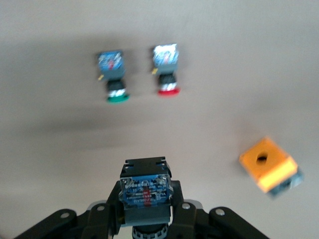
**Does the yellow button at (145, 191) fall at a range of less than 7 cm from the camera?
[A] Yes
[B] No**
[B]

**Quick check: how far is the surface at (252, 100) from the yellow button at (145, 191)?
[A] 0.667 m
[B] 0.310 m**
[B]

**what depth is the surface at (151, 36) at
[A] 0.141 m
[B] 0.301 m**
[B]

